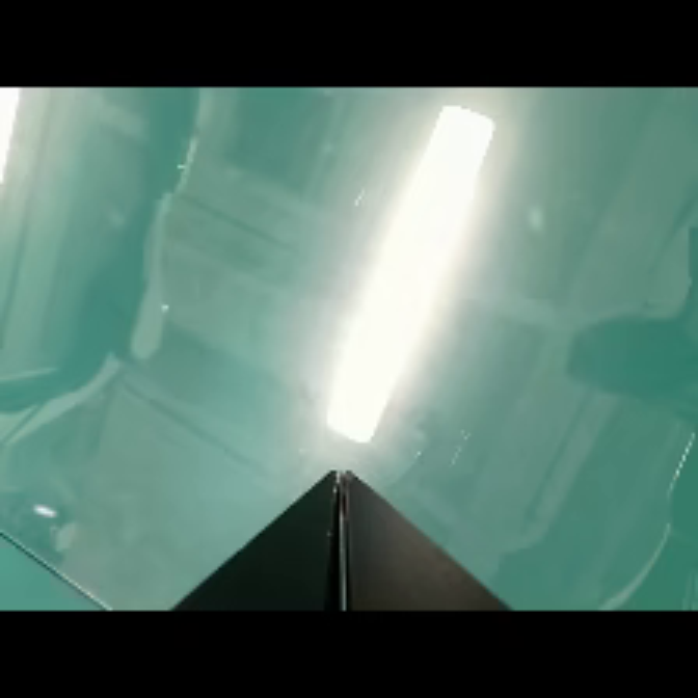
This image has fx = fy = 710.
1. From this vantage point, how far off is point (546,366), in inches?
12.7
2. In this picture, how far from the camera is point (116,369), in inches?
17.6
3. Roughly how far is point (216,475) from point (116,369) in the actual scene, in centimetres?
9.3
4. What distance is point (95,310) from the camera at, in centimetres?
44.3
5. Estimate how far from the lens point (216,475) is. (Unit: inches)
16.9
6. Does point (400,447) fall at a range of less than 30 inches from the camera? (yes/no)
Yes
